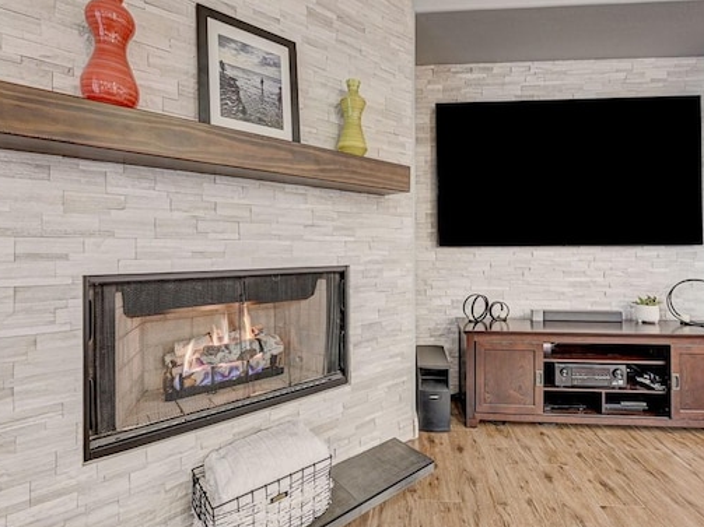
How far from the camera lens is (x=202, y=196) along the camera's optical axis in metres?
1.59

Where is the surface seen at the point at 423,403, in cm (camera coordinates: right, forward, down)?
(44, 251, 84)

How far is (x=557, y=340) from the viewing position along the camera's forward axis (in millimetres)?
2466

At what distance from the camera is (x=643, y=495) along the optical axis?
5.90 feet

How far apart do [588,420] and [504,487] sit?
3.05ft

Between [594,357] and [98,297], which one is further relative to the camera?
[594,357]

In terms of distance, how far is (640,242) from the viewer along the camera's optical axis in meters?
2.77

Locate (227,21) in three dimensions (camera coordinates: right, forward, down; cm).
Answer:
(-47, 163, -93)

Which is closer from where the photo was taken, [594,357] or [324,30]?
[324,30]

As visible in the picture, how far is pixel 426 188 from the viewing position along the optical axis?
3.06 meters

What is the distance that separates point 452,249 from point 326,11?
1783mm

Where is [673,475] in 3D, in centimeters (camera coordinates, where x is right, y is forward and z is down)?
(156, 194, 103)

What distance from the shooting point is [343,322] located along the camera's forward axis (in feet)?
6.84

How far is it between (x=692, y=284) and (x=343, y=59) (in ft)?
9.25

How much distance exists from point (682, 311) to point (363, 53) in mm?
2782

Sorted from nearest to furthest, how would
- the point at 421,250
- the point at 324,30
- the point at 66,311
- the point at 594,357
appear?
the point at 66,311
the point at 324,30
the point at 594,357
the point at 421,250

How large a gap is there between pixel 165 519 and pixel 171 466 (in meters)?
0.17

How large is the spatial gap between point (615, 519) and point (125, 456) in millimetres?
1862

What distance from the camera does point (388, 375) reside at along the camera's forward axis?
7.43 feet

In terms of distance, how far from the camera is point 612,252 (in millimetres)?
2890

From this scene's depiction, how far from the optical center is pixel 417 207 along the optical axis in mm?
3082

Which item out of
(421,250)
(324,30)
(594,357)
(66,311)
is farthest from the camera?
(421,250)
